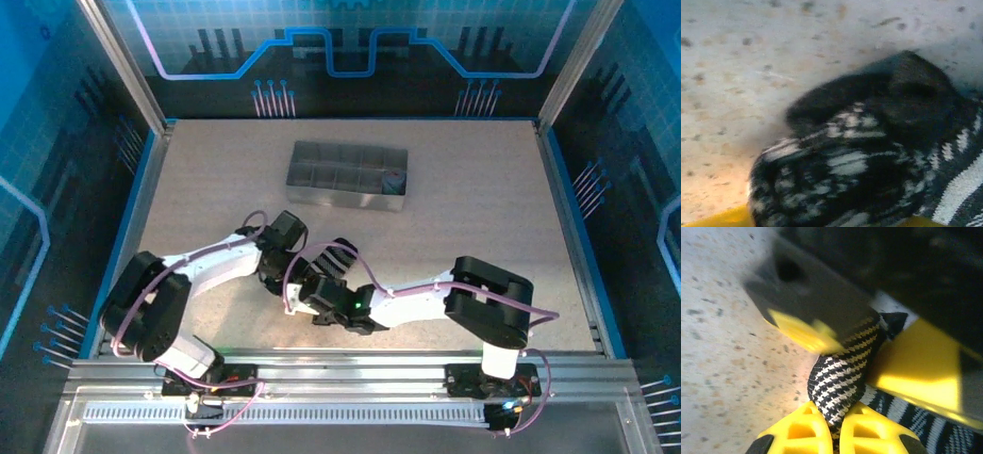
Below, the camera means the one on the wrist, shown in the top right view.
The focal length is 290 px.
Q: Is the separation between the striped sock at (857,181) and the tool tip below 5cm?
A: yep
